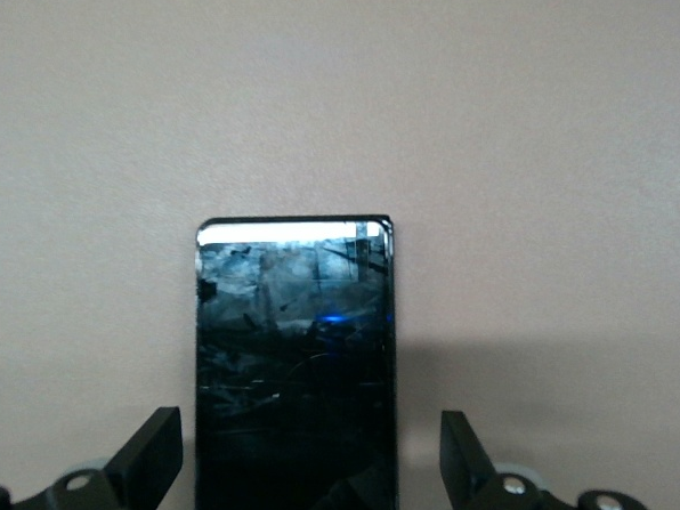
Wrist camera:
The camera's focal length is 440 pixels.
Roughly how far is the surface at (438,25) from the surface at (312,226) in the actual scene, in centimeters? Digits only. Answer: 9.8
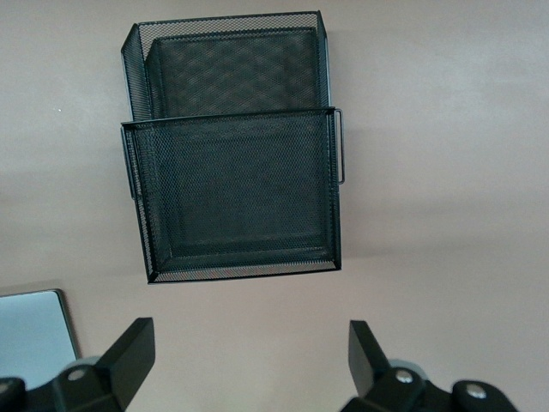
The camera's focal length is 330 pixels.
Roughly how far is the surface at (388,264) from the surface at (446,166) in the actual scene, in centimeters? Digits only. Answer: 19.1
